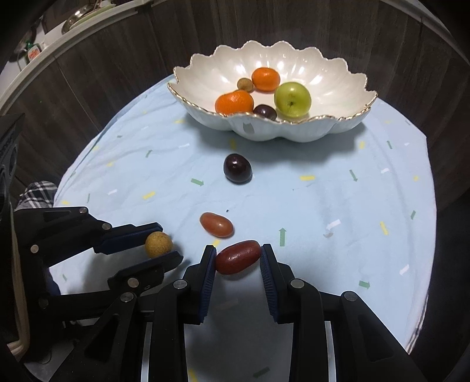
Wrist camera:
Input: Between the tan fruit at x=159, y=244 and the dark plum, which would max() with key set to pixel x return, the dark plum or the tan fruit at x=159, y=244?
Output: the dark plum
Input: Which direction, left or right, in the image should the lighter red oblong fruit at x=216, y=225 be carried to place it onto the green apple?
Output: right
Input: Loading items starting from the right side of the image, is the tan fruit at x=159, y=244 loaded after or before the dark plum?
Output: after
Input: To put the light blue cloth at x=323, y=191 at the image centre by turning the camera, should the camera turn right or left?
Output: right
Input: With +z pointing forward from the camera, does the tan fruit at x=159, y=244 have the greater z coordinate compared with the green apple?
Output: no
